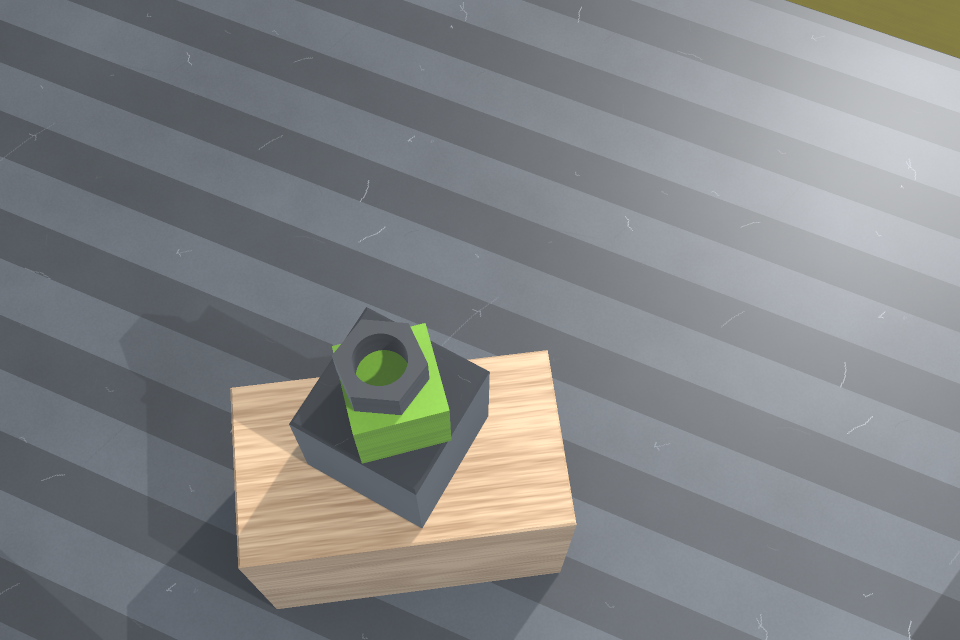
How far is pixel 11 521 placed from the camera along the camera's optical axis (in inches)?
15.24

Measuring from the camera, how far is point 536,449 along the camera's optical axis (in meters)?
0.327

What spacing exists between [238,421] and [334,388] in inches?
1.96

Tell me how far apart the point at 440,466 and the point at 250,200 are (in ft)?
0.596

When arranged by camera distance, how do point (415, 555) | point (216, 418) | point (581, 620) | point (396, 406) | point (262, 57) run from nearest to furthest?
point (396, 406) → point (415, 555) → point (581, 620) → point (216, 418) → point (262, 57)

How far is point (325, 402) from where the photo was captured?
0.292 meters

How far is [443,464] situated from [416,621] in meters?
0.098

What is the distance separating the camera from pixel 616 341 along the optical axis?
415mm

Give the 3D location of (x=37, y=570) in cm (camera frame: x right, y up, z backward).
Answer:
(-14.8, -8.4, -38.1)

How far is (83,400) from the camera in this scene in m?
0.405

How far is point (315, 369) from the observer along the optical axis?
0.410 m

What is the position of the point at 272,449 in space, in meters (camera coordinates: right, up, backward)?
(-0.059, -0.037, -0.327)

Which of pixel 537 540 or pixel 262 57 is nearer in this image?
pixel 537 540

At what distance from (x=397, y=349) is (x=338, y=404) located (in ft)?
0.103

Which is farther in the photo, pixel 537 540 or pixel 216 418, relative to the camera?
pixel 216 418

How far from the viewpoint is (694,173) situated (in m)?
0.443

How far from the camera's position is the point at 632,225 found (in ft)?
1.423
